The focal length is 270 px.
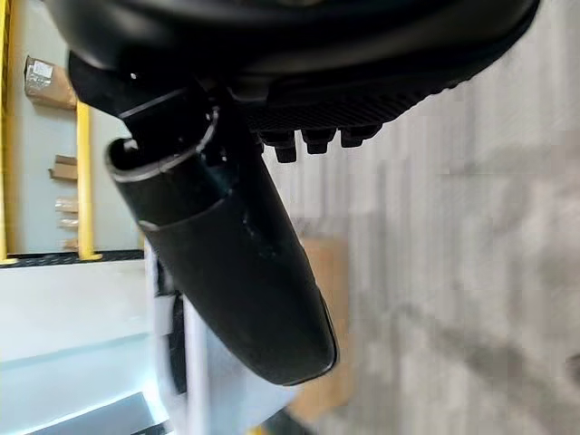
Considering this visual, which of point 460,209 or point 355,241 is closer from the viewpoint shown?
point 460,209

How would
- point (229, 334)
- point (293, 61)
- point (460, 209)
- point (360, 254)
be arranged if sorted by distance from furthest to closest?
point (360, 254) > point (460, 209) > point (229, 334) > point (293, 61)

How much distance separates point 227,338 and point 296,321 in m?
0.020

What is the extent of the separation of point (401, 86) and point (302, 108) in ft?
0.071

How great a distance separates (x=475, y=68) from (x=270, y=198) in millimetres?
48

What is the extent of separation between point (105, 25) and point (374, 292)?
84.1cm

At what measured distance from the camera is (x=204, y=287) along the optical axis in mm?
65

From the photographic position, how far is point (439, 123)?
0.669m

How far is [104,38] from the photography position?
45 millimetres

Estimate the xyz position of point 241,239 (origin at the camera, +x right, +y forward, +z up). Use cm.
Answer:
(-1.0, 6.0, -0.3)

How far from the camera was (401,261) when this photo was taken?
0.744m

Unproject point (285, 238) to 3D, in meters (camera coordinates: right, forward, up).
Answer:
(-0.001, 0.067, -0.003)

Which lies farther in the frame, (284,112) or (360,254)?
(360,254)

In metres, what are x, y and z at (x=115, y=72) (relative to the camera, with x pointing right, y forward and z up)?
(-0.031, 0.049, 0.028)

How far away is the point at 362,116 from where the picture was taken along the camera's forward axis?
69 mm

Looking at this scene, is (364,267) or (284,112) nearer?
(284,112)

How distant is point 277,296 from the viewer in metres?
0.069

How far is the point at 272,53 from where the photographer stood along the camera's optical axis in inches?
1.91

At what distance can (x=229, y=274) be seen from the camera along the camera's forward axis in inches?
2.51

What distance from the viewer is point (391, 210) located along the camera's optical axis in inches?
30.41

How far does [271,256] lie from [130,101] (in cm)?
4.2

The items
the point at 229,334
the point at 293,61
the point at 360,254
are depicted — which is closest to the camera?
the point at 293,61

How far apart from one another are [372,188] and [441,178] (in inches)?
7.78
